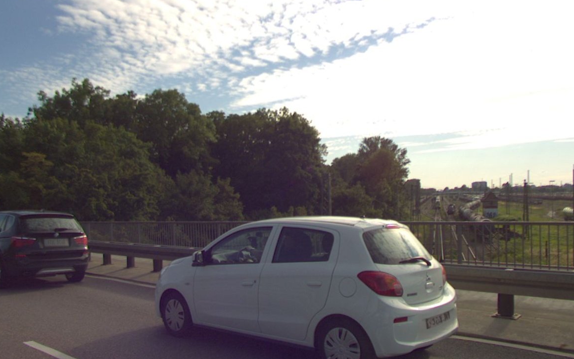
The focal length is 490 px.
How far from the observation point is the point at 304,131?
6886 cm

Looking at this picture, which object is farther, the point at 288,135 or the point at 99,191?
the point at 288,135

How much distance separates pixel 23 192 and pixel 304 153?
1457 inches

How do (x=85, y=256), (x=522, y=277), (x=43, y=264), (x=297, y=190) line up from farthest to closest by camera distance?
1. (x=297, y=190)
2. (x=85, y=256)
3. (x=43, y=264)
4. (x=522, y=277)

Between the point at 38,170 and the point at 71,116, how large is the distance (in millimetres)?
17040

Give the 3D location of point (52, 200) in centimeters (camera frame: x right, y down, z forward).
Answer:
(-1629, 137, 3315)

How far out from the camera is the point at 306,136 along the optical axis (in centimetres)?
6753

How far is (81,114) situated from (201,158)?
618 inches

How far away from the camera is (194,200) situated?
46.2m

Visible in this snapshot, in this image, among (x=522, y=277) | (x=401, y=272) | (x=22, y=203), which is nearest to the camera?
(x=401, y=272)

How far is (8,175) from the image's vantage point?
39783 mm

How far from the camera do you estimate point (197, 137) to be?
5942 centimetres

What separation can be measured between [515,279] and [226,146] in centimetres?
6471

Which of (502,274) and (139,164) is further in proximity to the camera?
(139,164)

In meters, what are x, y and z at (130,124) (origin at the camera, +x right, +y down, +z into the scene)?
(-19.68, -6.79, 61.09)

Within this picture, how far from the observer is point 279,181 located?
64.6 m

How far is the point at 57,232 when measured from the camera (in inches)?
392

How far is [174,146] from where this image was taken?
6593 cm

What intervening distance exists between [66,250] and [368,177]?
231 ft

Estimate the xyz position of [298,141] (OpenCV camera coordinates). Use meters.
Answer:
(1.43, -5.06, 68.71)

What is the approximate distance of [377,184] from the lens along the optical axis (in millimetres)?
78340

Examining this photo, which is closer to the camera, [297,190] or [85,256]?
[85,256]

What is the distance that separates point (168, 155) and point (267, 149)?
550 inches
